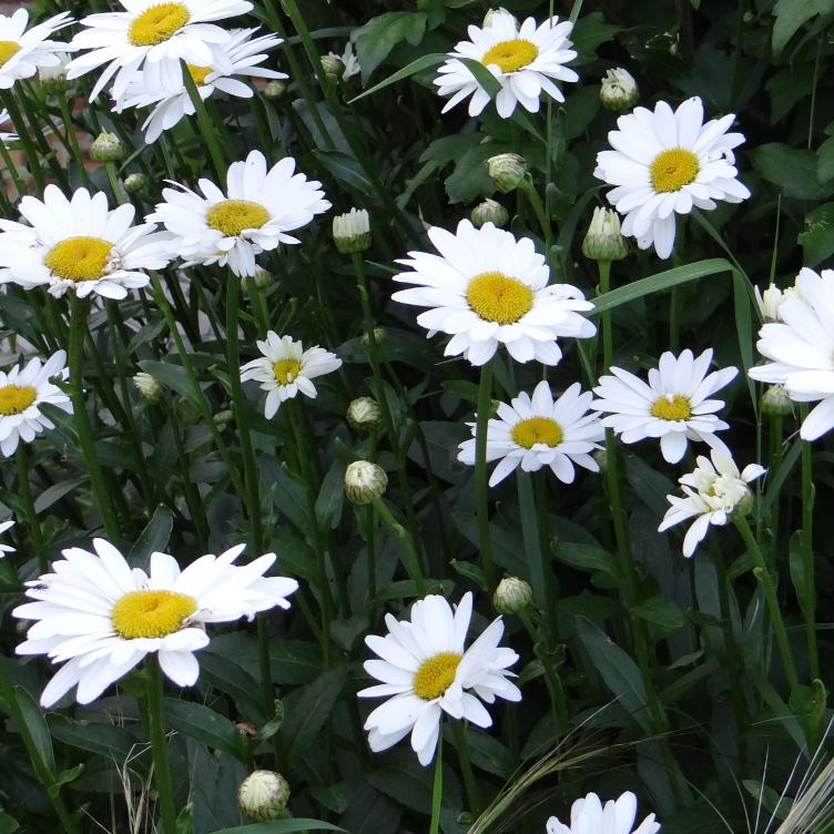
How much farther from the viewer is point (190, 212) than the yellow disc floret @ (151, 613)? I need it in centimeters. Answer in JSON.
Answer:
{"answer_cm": 18.8}
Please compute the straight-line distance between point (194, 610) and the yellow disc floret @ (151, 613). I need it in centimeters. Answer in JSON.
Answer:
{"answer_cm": 1.7}
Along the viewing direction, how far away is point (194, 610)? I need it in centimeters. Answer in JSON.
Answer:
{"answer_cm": 75.9}
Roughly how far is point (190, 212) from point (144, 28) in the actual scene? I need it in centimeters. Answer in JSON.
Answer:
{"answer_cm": 9.6}
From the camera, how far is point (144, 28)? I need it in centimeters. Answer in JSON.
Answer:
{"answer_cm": 97.8}
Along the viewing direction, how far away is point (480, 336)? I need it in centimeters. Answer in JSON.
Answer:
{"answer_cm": 83.7}
